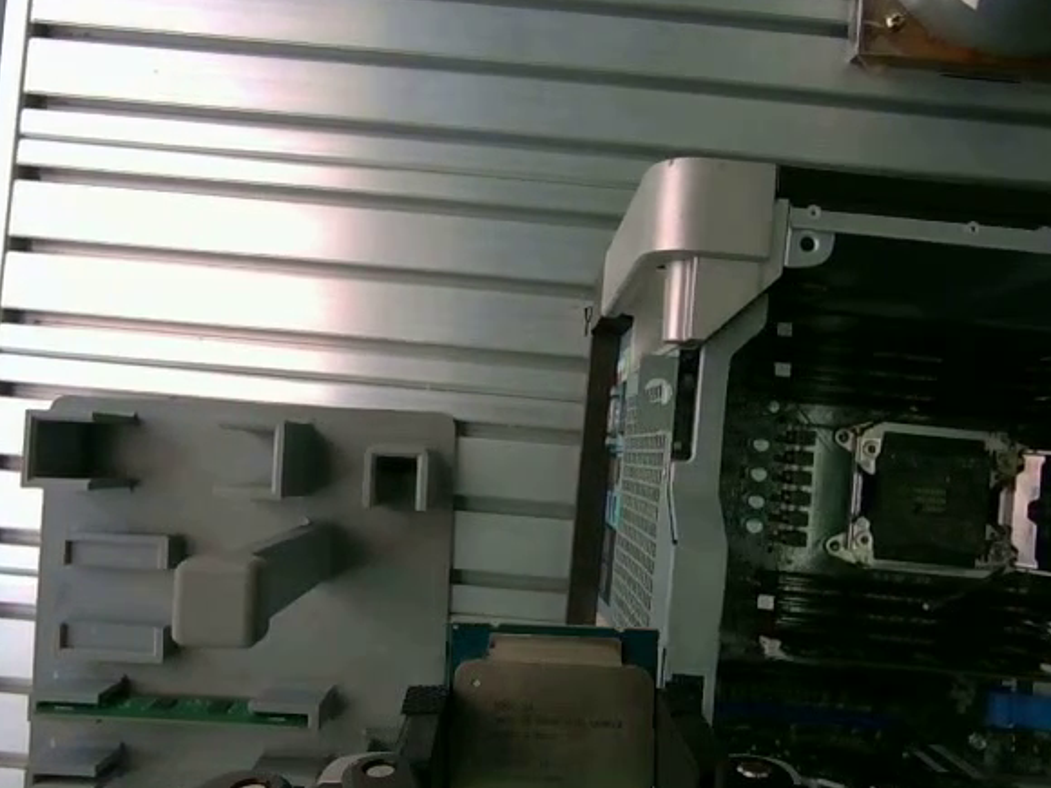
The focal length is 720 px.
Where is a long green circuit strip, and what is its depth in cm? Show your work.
Position in the image: (223, 712)
Endpoints: (37, 703), (301, 714)
Span in pixels = sqrt((301 - 37)**2 + (714 - 703)**2) = 264 px
Physical span ~ 13.2 cm
Depth = focal length * physical span / span in pixels = 720 * 13.2 / 264 = 36.0 cm
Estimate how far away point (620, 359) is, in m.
0.364
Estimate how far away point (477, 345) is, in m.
0.391
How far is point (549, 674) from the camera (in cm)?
15.0
